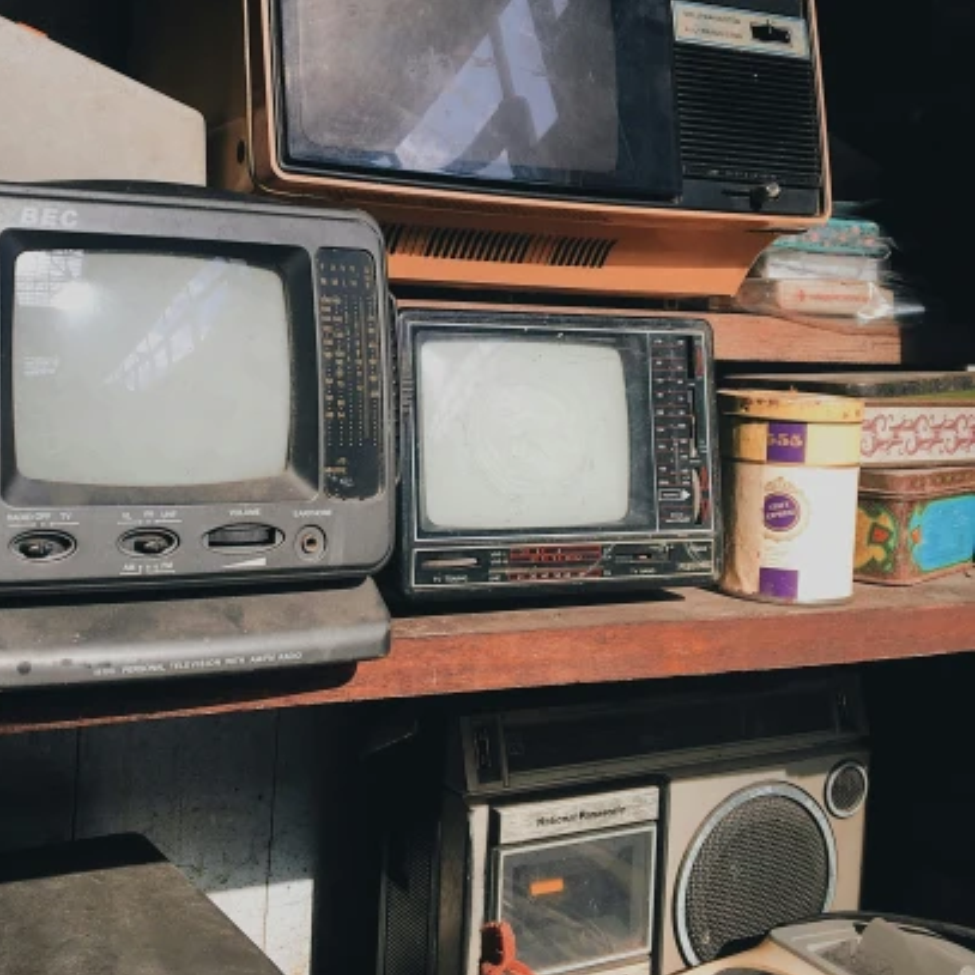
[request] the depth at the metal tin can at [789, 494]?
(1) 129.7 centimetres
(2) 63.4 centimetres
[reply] (1) 129.7 centimetres
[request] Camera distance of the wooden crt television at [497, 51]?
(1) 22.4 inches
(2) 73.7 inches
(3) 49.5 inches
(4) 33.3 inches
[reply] (3) 49.5 inches
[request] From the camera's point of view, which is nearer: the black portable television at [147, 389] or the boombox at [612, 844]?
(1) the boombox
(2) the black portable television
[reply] (2) the black portable television
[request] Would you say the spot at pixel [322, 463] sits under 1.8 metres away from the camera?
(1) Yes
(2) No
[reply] (1) Yes
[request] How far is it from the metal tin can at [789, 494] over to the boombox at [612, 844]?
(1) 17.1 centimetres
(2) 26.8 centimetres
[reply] (2) 26.8 centimetres
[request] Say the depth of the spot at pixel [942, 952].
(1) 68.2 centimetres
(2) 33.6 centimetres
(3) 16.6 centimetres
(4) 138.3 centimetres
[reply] (4) 138.3 centimetres
